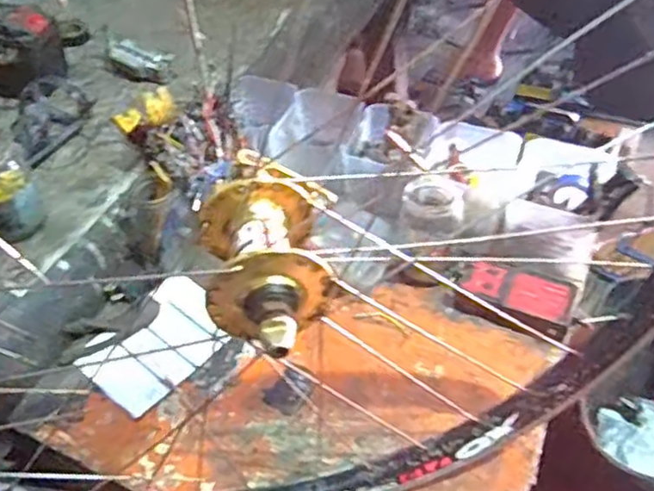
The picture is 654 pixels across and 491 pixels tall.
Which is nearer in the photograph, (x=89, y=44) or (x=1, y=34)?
(x=1, y=34)

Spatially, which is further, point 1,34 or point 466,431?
point 1,34

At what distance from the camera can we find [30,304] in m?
0.639

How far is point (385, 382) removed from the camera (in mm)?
647

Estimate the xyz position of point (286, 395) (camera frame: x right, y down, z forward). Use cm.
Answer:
(-3.9, 13.2, 62.6)

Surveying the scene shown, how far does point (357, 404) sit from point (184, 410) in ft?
0.515

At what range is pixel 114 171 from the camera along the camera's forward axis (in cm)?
76.2

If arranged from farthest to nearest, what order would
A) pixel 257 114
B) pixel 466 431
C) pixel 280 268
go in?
pixel 257 114 → pixel 466 431 → pixel 280 268

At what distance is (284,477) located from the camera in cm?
58.5

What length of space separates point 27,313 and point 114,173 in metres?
0.193

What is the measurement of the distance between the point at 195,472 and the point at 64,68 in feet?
1.916

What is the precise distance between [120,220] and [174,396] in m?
0.204

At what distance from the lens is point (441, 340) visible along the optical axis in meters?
0.670

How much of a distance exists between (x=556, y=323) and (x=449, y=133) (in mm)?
238

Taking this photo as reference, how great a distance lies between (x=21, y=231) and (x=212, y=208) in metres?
0.385

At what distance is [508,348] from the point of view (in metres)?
0.659

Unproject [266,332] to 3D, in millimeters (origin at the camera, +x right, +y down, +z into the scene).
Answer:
(-29, 39, 324)

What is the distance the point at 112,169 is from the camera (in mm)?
767

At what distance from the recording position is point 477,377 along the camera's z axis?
0.639 metres

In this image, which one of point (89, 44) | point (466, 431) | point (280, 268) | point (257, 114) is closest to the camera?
point (280, 268)

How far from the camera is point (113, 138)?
81.1 centimetres

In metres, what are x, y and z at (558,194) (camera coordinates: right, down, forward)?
(0.245, -0.058, 0.739)
